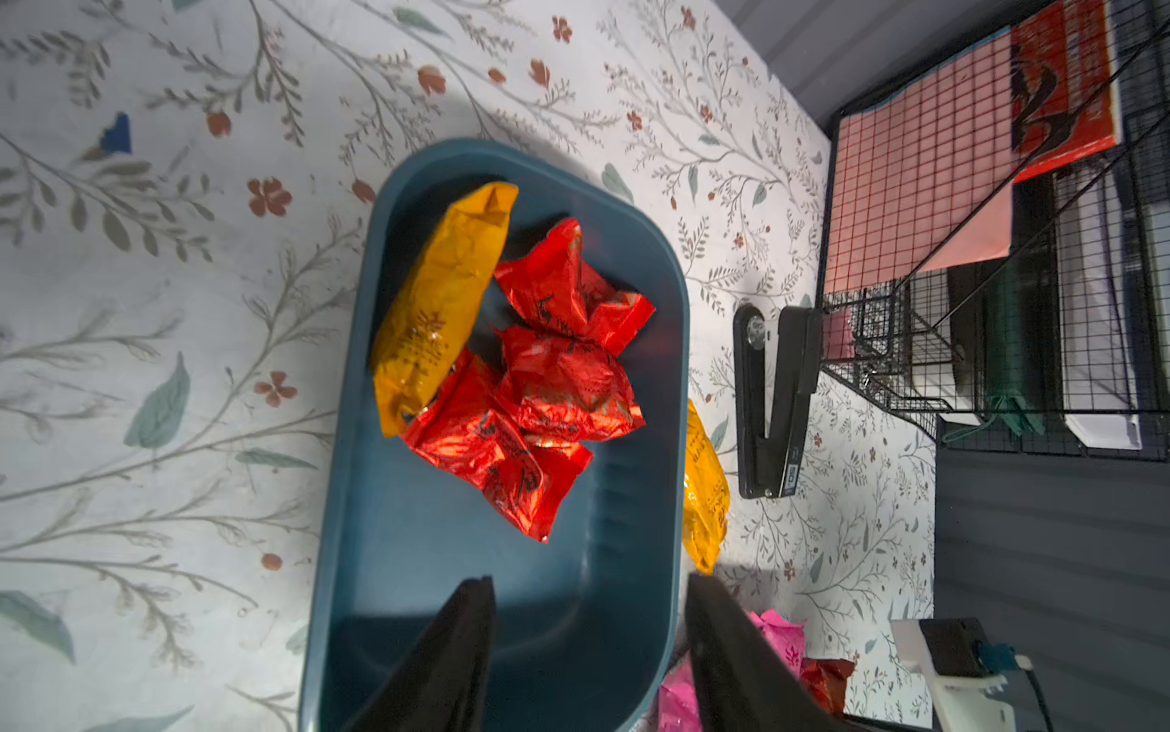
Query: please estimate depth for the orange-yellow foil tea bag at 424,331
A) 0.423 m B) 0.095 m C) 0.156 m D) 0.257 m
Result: C
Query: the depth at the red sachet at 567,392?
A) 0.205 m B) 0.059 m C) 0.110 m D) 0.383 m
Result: A
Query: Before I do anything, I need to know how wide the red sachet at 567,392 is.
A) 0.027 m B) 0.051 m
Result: B
